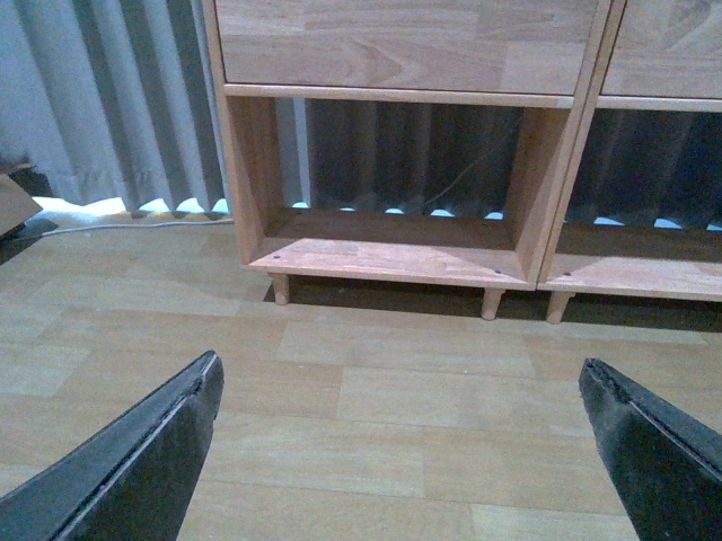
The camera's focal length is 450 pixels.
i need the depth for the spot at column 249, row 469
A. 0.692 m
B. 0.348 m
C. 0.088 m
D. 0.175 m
A.
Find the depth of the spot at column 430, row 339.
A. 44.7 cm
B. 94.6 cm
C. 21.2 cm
B.
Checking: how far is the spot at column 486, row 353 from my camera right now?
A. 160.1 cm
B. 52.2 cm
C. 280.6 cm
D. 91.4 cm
D.
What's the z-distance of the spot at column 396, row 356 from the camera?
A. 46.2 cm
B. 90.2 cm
B.
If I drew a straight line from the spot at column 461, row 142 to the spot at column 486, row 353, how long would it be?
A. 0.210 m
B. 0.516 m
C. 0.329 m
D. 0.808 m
B.
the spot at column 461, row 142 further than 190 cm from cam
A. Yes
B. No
B.
